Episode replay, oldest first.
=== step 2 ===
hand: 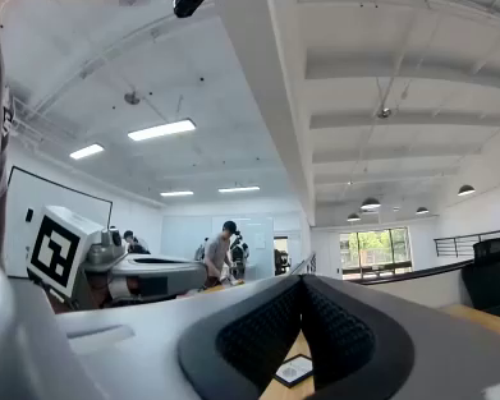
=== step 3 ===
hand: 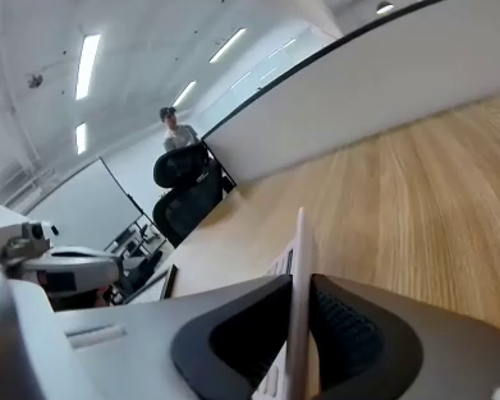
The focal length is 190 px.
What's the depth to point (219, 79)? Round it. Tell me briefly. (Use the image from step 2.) It's 9ft away.
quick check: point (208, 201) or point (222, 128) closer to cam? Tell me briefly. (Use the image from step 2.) Point (222, 128) is nearer the lens.
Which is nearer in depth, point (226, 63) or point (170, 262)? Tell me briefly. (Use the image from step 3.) That would be point (170, 262).
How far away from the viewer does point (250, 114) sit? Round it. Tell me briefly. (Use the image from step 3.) It's about 2ft away.
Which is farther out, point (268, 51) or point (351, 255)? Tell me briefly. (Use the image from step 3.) Point (268, 51) is more distant.
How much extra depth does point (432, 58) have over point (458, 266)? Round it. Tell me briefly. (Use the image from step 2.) 2ft.
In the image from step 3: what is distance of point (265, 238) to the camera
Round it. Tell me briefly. 1ft or so.
